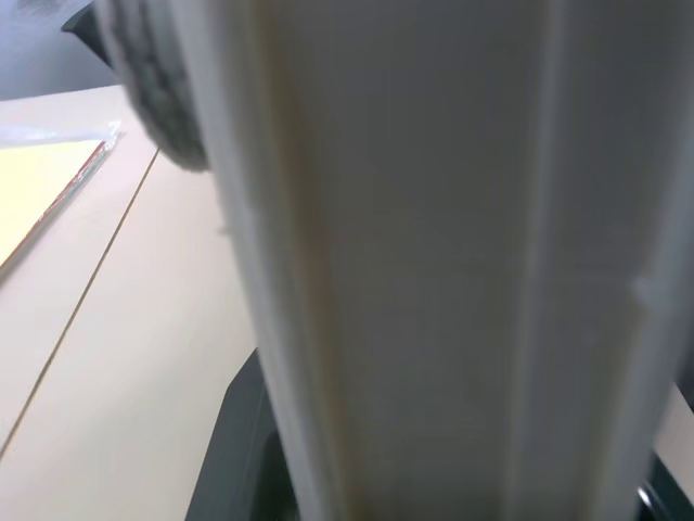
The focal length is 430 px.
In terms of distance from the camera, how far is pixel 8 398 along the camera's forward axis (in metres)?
0.209

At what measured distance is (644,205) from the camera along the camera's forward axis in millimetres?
37

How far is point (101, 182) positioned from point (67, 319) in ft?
0.483

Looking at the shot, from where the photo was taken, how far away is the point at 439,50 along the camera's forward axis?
41mm

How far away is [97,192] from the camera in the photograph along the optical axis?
0.338m

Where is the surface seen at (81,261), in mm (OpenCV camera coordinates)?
(-176, -1, 281)

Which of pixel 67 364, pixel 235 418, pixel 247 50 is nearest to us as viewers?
pixel 247 50

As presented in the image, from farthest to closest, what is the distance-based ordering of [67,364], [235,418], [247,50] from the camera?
[67,364], [235,418], [247,50]

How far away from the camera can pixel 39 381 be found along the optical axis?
21.5cm

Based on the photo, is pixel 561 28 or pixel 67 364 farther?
pixel 67 364

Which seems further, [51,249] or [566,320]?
[51,249]

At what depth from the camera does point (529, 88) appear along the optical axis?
0.136 ft

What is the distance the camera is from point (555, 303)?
4.6 cm

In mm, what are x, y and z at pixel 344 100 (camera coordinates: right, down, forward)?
(0, -15, 40)

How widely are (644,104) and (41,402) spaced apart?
0.258 m

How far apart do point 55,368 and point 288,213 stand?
23.8 cm

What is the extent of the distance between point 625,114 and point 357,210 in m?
0.026

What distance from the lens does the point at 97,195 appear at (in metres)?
0.334

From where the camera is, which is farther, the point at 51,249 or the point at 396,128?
the point at 51,249

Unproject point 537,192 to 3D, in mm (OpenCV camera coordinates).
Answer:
(19, -7, 43)

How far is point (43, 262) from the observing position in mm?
286

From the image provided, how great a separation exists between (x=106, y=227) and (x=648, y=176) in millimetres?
334
